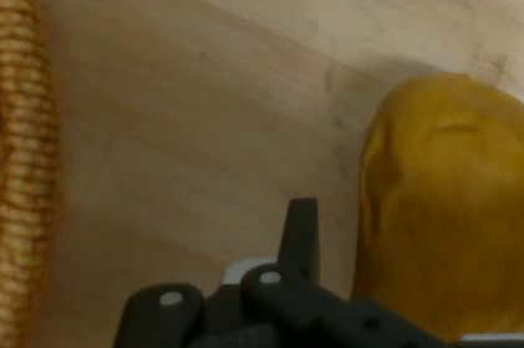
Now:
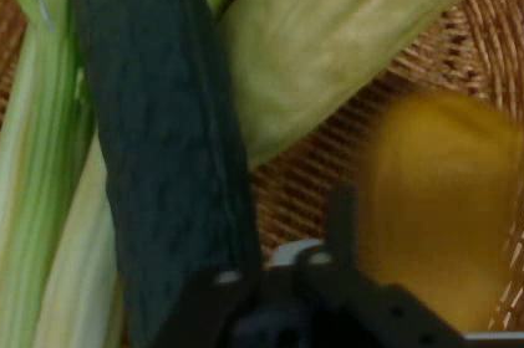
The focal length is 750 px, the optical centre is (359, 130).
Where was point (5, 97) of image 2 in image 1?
out of view
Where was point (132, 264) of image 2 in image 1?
out of view
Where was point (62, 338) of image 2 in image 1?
out of view
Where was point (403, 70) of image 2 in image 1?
out of view
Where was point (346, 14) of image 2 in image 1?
out of view
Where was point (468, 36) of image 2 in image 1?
out of view
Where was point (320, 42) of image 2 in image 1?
out of view
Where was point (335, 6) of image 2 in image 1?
out of view
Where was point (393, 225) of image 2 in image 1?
out of view
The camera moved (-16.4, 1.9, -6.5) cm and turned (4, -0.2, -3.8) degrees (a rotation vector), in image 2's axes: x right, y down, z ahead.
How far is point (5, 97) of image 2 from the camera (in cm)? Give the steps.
Match in image 1: out of view, so can't triangulate
Depth ≈ 27.9 cm
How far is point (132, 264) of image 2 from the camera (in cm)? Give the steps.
Match in image 1: out of view, so can't triangulate
Depth ≈ 20.3 cm
